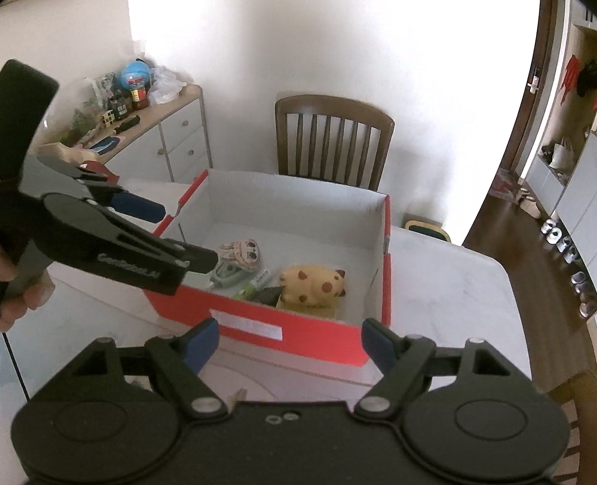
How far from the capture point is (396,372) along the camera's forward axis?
0.069 m

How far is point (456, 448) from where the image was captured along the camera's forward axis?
0.037 meters

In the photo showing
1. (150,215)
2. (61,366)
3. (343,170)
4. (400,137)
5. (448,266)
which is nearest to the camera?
(150,215)

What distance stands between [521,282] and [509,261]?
0.586ft

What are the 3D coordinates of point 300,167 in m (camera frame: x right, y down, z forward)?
(0.009, -0.320, 1.189)

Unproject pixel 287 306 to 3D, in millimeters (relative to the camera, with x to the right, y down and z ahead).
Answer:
(-13, 74, 325)

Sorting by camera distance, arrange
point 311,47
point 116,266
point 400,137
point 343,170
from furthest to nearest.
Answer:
point 343,170 → point 400,137 → point 311,47 → point 116,266

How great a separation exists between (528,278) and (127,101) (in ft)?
7.850

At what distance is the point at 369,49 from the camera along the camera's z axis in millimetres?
806

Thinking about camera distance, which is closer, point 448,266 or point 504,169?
point 448,266

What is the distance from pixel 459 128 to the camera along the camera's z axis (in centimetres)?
91.0

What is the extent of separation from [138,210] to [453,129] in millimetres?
1098

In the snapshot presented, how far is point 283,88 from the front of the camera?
98.8 cm

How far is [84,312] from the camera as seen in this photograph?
1.120 feet

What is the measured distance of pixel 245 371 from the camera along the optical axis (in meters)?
0.306

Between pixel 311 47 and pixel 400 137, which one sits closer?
pixel 311 47

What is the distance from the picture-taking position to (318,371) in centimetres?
30.9

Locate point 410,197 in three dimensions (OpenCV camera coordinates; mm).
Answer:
(501, -203, 1198)

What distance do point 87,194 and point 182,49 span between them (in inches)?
45.31

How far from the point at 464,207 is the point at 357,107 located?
668mm

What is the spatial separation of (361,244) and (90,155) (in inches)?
27.86

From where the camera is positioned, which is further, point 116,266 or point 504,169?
point 504,169

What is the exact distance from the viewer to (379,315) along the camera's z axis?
263 millimetres
